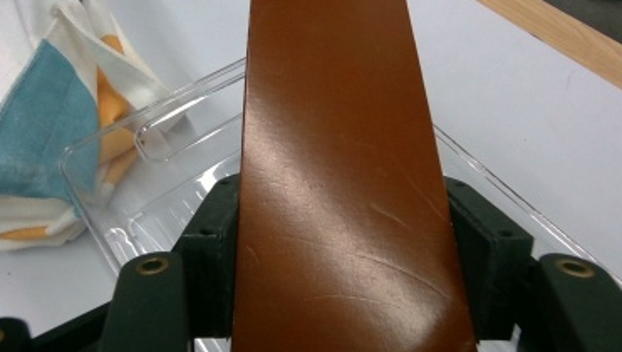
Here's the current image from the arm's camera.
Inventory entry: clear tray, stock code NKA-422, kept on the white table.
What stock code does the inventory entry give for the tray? NKA-422
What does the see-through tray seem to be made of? It seems to be made of clear plastic.
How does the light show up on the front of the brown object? As a soft, whitish glare
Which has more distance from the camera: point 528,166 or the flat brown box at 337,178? Point 528,166
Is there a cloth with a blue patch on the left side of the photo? Yes, there is.
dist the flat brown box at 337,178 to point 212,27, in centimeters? Roughly 28.4cm
